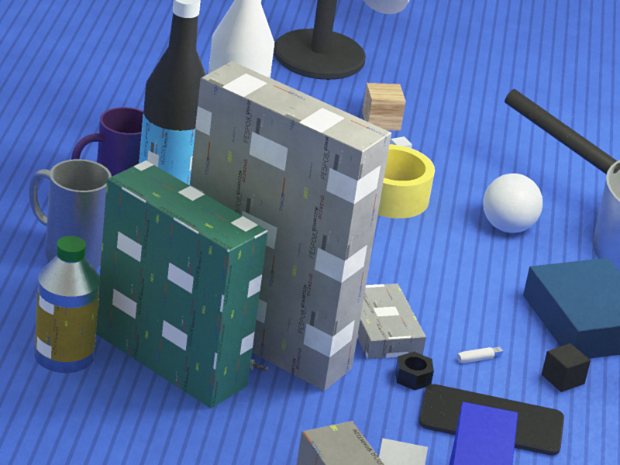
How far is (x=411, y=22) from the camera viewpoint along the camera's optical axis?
2846 mm

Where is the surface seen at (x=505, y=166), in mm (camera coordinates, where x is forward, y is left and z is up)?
(2528, -258, 87)

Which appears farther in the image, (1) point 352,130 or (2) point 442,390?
(2) point 442,390

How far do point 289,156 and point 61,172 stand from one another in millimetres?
351

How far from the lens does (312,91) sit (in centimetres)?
263.2

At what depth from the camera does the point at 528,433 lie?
6.722 ft

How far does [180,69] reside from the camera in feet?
7.155

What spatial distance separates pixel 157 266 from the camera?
200.2cm

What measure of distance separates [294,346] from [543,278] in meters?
0.338

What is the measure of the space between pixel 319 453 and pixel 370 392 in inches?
8.64

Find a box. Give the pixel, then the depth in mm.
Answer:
(388, 324), 2153 mm

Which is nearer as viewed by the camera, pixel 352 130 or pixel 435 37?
pixel 352 130

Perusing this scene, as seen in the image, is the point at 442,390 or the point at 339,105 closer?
the point at 442,390

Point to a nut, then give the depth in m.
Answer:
[414, 370], 2.096 m

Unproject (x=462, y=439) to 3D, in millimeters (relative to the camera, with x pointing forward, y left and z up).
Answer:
(1903, -151, -205)

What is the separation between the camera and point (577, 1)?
2973 millimetres

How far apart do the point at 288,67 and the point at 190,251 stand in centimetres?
75.9

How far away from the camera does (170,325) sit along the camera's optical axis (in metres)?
2.024

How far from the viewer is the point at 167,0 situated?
2.808 meters
